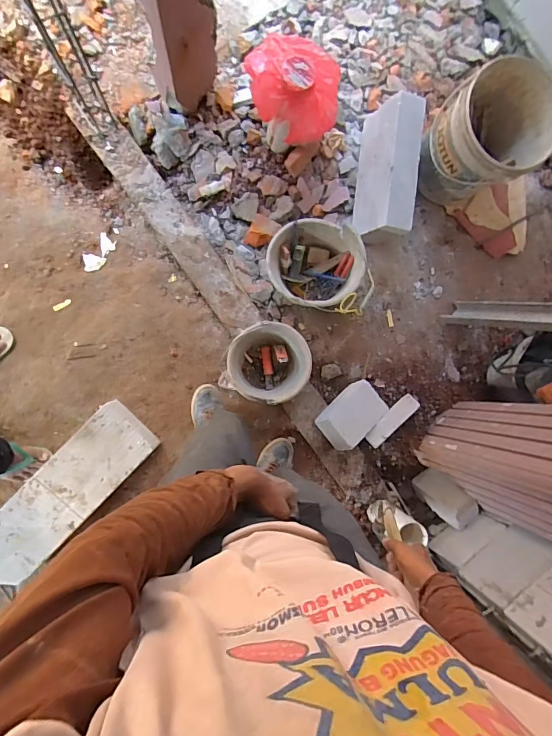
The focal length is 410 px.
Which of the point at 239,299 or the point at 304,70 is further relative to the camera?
the point at 239,299

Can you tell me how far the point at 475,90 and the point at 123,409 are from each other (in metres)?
1.404

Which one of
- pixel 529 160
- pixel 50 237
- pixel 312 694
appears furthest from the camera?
pixel 50 237

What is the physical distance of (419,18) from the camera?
4.730 ft

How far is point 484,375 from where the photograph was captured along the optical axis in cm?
146.4

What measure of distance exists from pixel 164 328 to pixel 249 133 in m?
0.707

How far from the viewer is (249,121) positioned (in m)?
1.366

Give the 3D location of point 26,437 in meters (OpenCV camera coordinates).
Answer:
(-0.804, 0.225, 1.313)

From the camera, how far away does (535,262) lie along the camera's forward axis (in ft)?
4.916

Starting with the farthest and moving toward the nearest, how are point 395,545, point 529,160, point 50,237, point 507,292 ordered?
1. point 507,292
2. point 50,237
3. point 529,160
4. point 395,545

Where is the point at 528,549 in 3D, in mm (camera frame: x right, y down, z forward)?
(678, 487, 1097)

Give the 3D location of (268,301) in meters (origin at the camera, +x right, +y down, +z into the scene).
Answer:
(-0.027, -0.228, 1.398)

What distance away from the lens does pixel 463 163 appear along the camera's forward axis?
117.6 centimetres

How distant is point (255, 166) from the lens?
1.370 m

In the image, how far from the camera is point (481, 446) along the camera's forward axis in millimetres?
1038

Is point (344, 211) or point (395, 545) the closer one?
point (395, 545)

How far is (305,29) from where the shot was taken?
1.412 m

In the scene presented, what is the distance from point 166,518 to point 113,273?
1167 mm

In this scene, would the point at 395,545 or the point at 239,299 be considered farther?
the point at 239,299

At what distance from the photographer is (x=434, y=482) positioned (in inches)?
55.39

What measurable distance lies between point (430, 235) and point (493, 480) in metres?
0.886

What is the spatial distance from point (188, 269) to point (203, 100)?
22.00 inches

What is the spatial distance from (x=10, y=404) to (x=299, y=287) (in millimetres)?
1013
